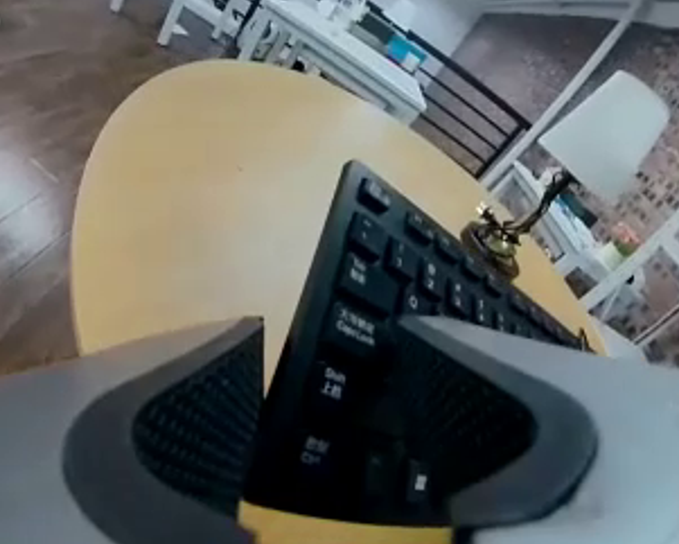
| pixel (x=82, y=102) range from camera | 44.6 in |
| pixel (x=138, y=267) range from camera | 9.3 in |
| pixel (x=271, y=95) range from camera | 21.3 in |
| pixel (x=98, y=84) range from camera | 48.9 in |
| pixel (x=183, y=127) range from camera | 13.8 in |
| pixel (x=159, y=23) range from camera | 74.5 in |
